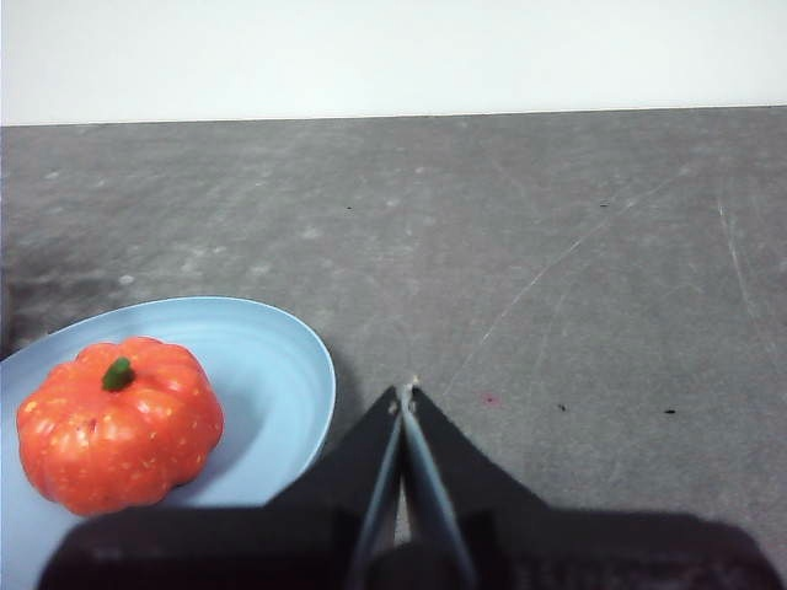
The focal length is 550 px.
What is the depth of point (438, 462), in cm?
9.1
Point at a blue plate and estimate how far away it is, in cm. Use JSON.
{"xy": [289, 370], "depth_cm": 31.6}
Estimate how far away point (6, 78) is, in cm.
79.1
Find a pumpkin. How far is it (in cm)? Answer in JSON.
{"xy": [118, 424], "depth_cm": 22.2}
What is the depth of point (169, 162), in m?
0.640
